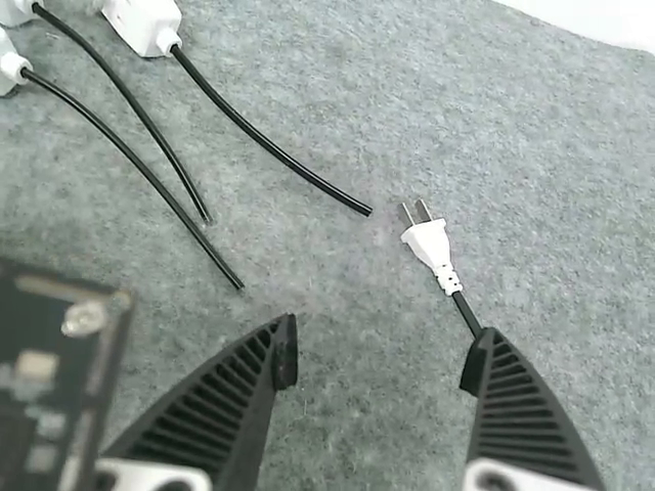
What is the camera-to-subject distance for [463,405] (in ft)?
0.68

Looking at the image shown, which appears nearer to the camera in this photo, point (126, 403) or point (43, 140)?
point (126, 403)

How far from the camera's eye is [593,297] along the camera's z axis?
0.28 meters

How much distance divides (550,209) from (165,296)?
0.799ft

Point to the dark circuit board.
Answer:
(51, 380)

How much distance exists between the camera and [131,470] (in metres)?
0.07

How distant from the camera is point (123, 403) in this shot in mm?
159

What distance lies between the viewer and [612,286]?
11.29 inches

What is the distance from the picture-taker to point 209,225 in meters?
0.20

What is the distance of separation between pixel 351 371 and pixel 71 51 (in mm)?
203

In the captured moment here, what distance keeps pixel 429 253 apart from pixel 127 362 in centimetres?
14.4

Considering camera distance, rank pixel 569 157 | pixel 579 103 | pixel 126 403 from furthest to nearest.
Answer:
pixel 579 103 > pixel 569 157 > pixel 126 403

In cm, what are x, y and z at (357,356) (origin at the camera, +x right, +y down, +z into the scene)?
(0.9, 4.8, 20.0)

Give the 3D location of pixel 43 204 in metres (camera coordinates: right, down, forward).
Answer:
(-0.116, -0.017, 0.183)

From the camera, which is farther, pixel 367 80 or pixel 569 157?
pixel 569 157

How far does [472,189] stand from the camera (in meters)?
0.28

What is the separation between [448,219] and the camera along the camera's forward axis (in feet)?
0.86

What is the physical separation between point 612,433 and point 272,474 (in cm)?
17.5
